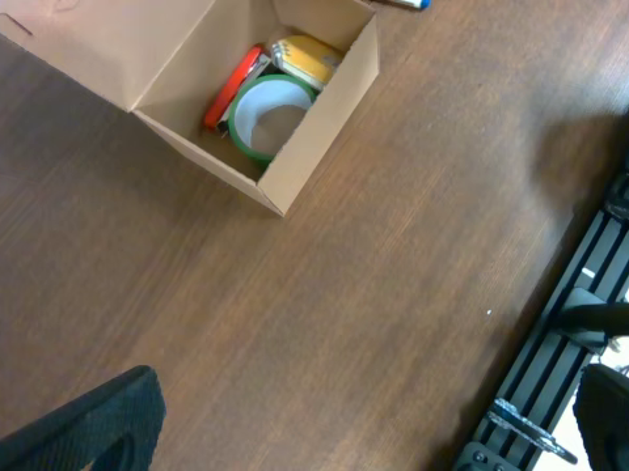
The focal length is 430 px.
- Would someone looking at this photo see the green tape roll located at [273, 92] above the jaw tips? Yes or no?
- Yes.
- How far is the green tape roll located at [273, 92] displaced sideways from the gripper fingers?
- 10.1 centimetres to the left.
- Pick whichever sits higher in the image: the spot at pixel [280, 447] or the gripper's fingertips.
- The gripper's fingertips.
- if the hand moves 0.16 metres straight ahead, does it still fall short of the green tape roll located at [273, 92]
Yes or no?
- Yes.
